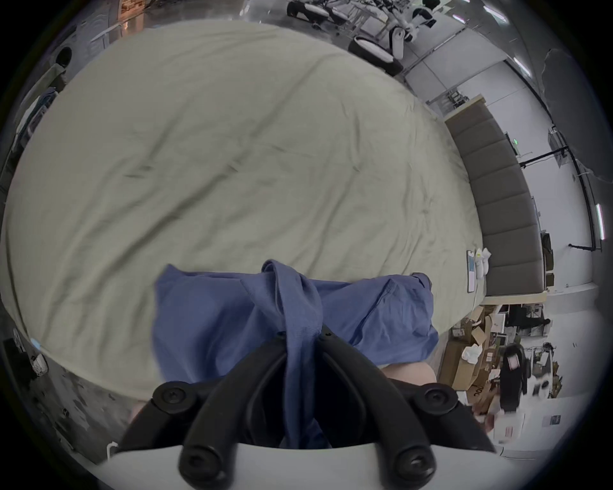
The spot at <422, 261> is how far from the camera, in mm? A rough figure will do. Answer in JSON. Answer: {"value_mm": 364}
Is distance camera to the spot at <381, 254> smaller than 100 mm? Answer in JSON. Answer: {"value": false}
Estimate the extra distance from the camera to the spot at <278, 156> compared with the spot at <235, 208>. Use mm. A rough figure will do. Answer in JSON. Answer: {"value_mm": 37}
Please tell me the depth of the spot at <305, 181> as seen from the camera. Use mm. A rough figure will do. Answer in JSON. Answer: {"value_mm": 265}
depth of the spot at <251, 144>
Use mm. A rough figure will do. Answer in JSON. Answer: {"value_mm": 238}
